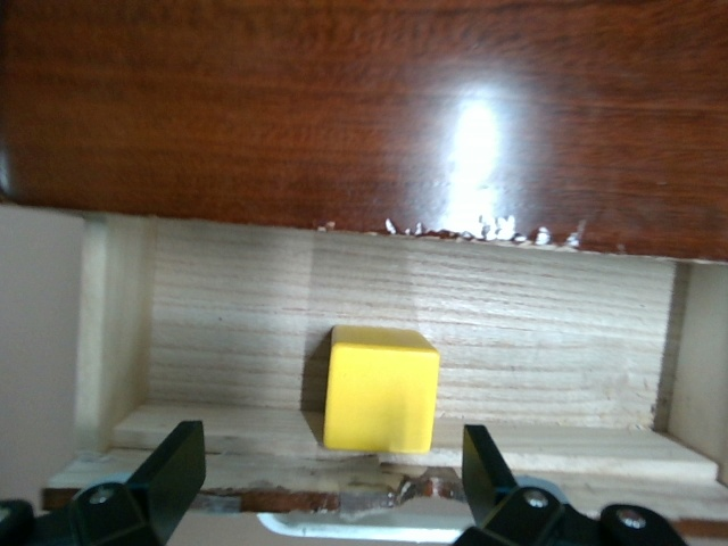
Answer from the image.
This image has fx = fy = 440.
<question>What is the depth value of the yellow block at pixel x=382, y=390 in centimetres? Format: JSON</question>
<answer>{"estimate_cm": 20.0}</answer>
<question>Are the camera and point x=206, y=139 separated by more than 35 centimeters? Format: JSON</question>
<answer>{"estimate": false}</answer>
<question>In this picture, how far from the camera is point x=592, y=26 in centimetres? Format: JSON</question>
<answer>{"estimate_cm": 16.0}</answer>
